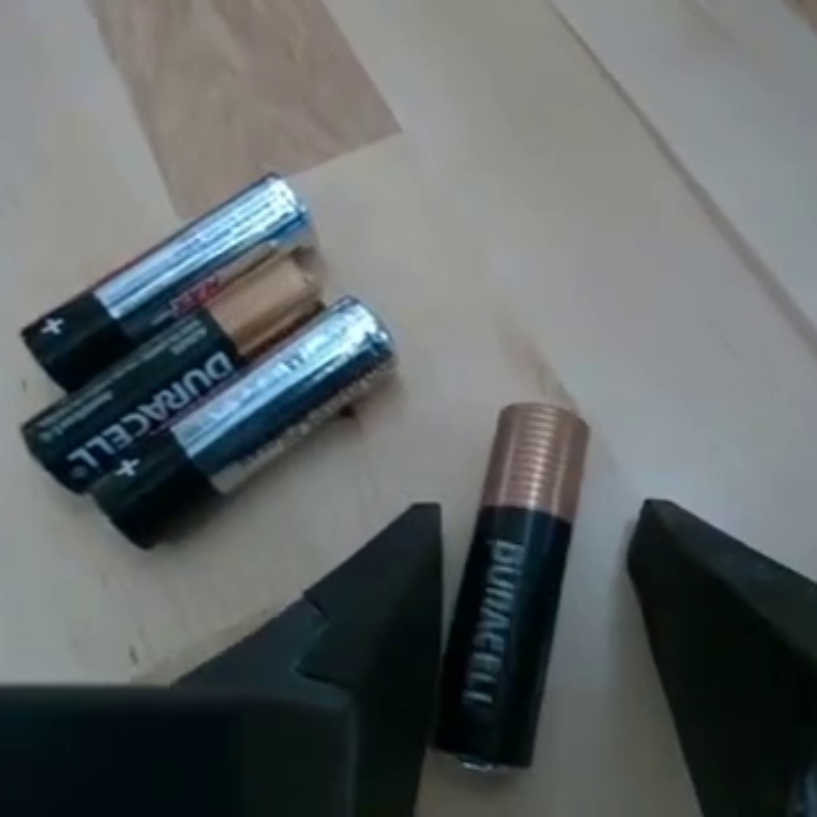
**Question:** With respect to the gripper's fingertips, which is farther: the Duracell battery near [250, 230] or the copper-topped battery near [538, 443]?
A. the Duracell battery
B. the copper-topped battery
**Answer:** A. the Duracell battery

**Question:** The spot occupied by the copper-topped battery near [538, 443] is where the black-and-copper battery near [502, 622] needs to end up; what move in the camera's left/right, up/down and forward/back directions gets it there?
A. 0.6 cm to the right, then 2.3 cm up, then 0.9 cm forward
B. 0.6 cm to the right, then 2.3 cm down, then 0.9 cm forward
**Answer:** A. 0.6 cm to the right, then 2.3 cm up, then 0.9 cm forward

